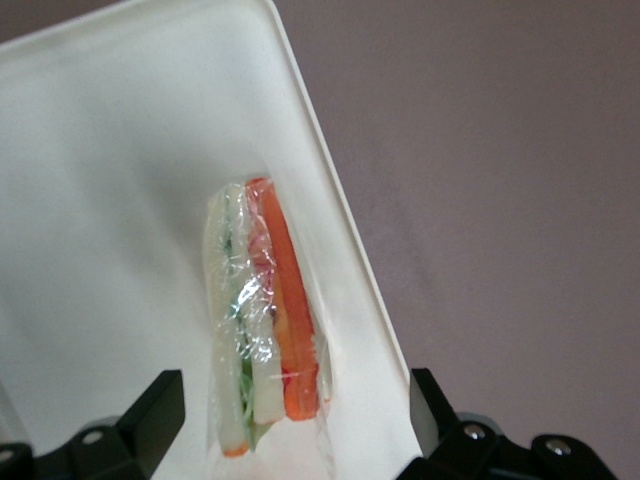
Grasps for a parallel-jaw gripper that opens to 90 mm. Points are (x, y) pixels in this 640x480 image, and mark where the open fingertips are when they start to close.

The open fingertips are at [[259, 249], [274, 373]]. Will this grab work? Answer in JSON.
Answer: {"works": false, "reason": "too_narrow"}

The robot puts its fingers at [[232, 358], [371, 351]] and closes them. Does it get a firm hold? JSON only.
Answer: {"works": false, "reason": "finger_hits_object"}

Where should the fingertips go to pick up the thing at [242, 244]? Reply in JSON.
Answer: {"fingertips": [[195, 311], [331, 290]]}

